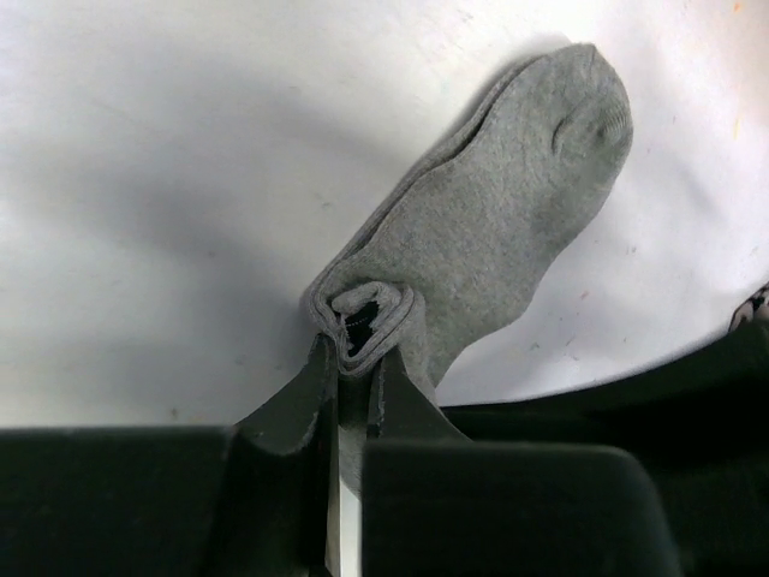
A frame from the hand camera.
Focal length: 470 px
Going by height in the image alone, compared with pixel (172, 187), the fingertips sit lower.
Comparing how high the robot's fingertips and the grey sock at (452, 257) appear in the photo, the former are lower.
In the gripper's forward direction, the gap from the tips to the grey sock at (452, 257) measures 3.6 centimetres.
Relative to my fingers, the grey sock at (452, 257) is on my right.
